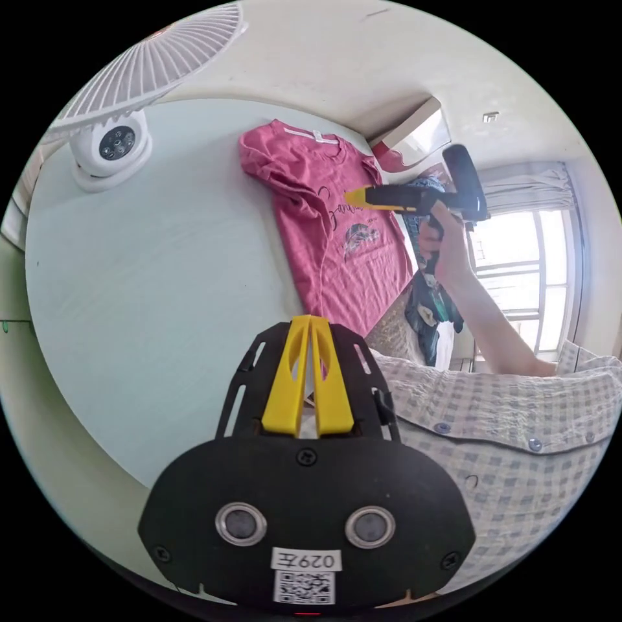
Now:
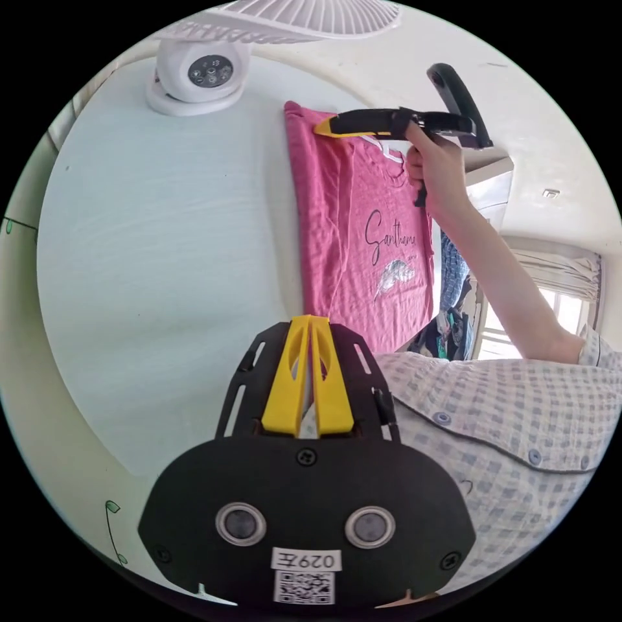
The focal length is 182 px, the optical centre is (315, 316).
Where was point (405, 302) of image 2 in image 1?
[378, 260]
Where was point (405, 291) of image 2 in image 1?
[374, 250]
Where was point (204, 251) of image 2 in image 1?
[191, 247]
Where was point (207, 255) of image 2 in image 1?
[194, 249]
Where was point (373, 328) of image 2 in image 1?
[351, 285]
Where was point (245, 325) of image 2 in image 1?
[235, 296]
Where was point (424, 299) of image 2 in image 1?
[398, 255]
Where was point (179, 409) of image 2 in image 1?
[195, 383]
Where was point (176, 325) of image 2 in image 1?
[181, 306]
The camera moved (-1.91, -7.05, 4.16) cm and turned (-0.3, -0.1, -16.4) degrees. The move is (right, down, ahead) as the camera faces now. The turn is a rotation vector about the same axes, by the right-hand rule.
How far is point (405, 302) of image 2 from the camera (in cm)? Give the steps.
Same point in image 1: (378, 260)
Lens distortion: too large to triangulate
Depth by eye ≈ 44.3 cm
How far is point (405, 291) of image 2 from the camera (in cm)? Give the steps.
Same point in image 1: (374, 250)
Lens distortion: too large to triangulate
Depth by eye ≈ 43.2 cm
